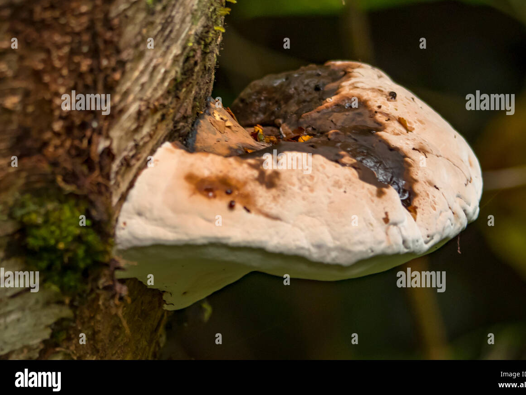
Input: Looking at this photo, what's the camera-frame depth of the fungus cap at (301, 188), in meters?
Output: Roughly 0.290 meters.
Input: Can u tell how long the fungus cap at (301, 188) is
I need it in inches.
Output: Roughly 7.3 inches.
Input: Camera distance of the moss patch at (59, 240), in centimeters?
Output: Roughly 27.8 centimeters.
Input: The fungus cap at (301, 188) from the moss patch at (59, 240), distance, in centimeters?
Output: Roughly 11.8 centimeters.
